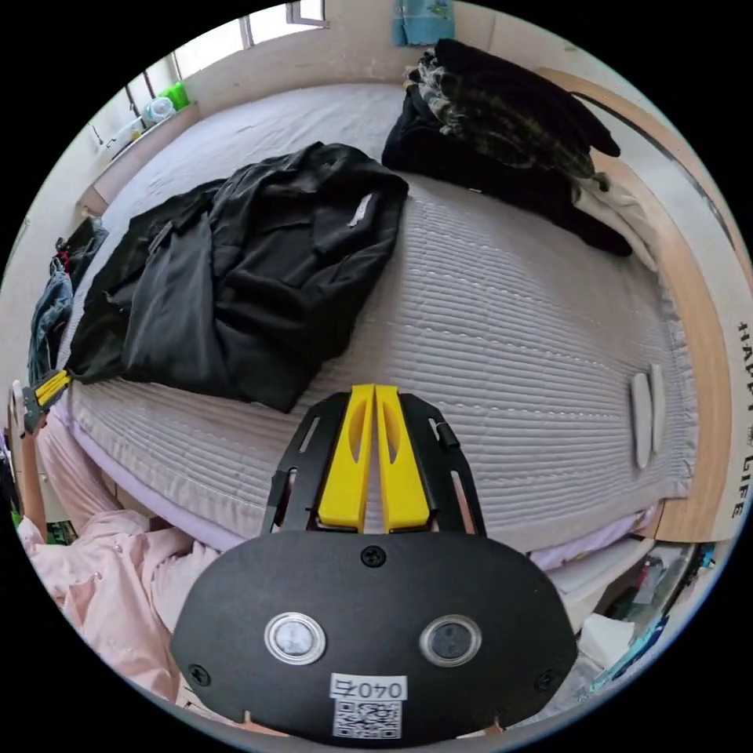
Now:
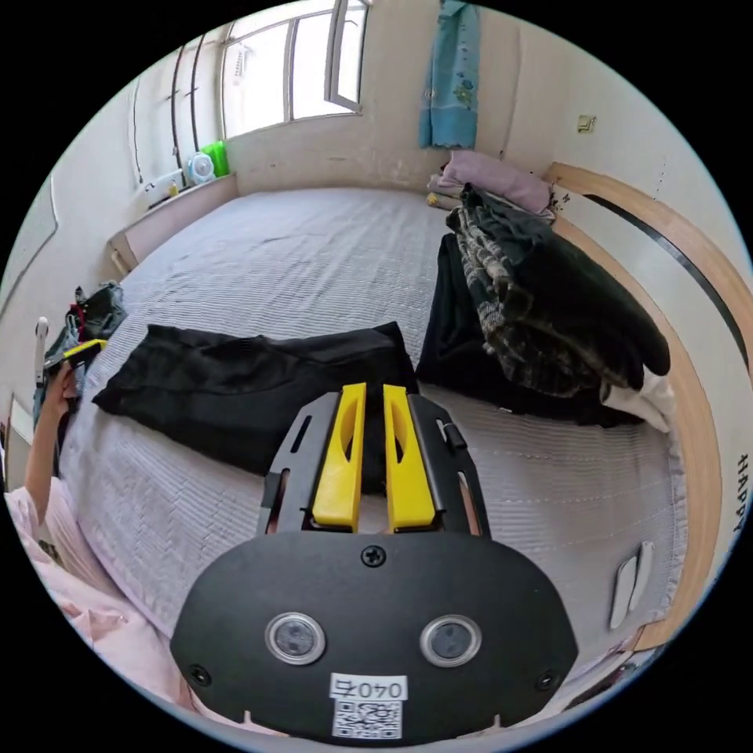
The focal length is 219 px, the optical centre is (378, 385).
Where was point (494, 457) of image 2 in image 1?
[465, 209]
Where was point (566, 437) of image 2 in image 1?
[542, 222]
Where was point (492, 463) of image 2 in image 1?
[463, 212]
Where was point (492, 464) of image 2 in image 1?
[463, 213]
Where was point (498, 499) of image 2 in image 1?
[474, 235]
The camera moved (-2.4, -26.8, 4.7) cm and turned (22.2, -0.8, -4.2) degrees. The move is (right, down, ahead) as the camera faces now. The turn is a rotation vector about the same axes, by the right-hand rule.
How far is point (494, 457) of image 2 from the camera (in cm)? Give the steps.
Same point in image 1: (465, 209)
Lens distortion: too large to triangulate
Depth by eye ≈ 31.4 cm
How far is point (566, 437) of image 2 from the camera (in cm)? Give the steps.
Same point in image 1: (542, 222)
Lens distortion: too large to triangulate
Depth by eye ≈ 33.0 cm
